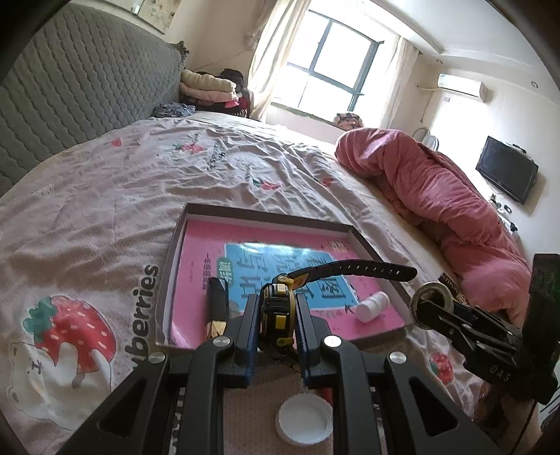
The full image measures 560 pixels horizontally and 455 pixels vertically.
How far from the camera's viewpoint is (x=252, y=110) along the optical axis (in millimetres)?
2147

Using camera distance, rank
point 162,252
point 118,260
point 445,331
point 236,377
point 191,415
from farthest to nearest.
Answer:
point 162,252 > point 118,260 > point 445,331 > point 236,377 > point 191,415

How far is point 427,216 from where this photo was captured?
0.593 metres

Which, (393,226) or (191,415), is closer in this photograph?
(191,415)

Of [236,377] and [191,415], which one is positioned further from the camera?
[236,377]

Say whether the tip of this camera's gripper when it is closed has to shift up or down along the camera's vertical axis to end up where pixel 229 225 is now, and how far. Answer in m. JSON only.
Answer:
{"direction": "up", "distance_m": 0.066}

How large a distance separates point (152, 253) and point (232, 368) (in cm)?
22.2

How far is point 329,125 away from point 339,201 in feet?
8.912

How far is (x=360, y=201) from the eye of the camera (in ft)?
1.819

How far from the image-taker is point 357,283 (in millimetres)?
304

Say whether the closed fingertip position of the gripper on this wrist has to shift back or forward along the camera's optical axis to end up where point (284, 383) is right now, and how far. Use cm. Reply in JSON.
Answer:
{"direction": "forward", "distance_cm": 3.7}

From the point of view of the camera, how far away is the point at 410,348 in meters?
0.225

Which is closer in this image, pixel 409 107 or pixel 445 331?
pixel 445 331

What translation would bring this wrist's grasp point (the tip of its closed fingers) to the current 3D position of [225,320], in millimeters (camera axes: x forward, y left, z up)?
(45, 46, -31)

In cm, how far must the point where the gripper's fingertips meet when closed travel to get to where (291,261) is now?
17.3

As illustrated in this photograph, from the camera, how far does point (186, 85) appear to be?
4.234 feet

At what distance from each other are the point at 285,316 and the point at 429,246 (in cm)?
71.1

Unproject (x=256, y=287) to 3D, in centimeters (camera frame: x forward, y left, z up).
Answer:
(24.4, 2.5, -4.9)

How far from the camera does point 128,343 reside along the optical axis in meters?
0.140

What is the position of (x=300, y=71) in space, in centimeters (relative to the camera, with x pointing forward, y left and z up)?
(260.4, -35.8, 278.5)

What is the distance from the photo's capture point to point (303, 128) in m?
2.676

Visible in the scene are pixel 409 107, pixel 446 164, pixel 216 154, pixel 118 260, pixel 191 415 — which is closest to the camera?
pixel 191 415

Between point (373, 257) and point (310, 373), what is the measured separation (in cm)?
31.3

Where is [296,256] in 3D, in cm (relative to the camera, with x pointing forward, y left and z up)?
(31.7, -2.8, -1.7)

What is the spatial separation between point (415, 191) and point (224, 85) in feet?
5.450

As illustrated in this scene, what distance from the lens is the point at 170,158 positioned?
18.47 inches

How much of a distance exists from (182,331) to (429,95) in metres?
4.005
